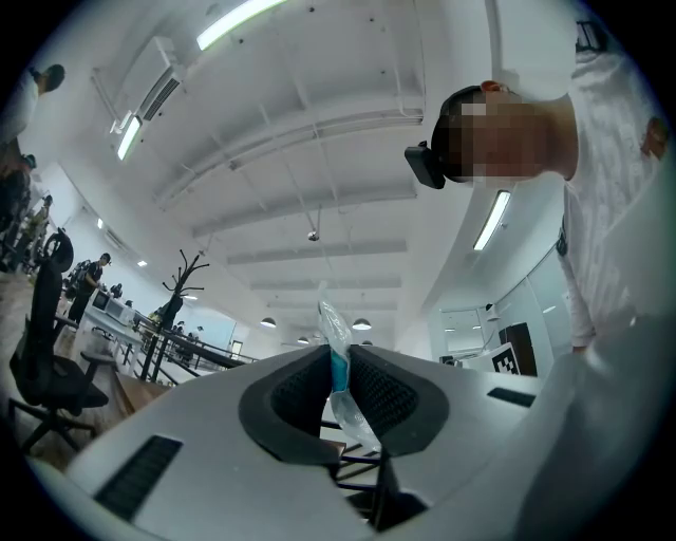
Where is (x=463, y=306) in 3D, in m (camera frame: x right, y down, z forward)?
(3.415, 1.013, 3.687)

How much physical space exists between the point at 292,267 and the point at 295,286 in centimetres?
107.6

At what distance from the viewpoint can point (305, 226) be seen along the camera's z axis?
12.871ft

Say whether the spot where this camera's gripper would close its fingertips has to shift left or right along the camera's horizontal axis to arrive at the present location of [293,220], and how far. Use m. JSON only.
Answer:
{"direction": "left", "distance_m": 1.123}

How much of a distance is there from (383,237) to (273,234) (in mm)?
3004

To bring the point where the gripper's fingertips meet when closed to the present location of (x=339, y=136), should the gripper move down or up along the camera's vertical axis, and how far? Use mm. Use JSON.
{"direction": "up", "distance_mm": 2130}

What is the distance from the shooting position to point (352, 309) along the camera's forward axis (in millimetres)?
7106

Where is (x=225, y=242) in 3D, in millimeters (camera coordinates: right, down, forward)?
(-3688, -903, 4554)

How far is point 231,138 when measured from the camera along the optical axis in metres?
2.006

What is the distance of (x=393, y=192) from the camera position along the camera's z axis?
294.1 centimetres

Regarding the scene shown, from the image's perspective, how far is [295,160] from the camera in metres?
2.501

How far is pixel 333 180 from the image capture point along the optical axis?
2843 mm

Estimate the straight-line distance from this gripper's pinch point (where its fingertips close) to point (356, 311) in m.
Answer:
7.300

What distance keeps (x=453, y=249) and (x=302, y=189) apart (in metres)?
2.912

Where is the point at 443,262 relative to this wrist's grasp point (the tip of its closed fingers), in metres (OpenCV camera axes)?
(1.491, -0.162, 1.948)

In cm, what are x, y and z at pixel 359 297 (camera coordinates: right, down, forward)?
(85.6, 111.4, 640.8)

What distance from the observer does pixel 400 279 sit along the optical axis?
543.0cm

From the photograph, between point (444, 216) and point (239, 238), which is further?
point (239, 238)

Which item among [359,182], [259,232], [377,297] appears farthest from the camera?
[377,297]

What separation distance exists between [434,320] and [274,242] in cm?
496.2

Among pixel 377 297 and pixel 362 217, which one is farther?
pixel 377 297

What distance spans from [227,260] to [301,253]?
308.2 cm

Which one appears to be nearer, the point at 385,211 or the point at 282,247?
the point at 385,211

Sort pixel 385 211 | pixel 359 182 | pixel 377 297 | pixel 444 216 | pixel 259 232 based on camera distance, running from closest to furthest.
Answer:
pixel 444 216 → pixel 359 182 → pixel 385 211 → pixel 259 232 → pixel 377 297

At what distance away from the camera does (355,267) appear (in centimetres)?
510.4

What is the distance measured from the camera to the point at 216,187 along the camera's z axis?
2.914m

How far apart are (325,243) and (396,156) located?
2784 mm
